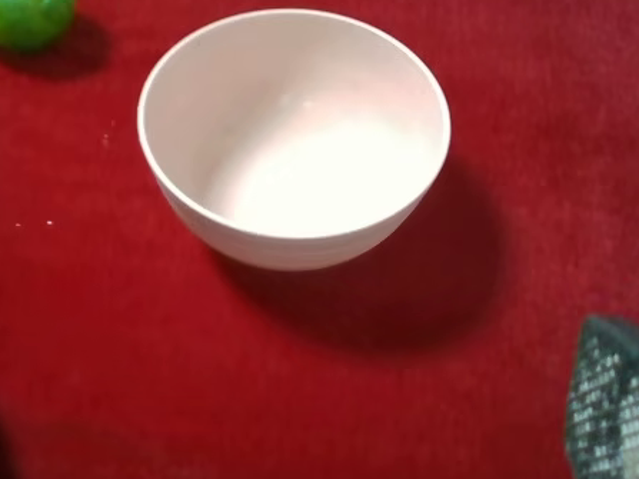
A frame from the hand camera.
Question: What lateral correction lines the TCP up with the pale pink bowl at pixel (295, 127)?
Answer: 53 mm right

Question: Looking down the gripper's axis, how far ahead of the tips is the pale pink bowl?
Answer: 355 mm

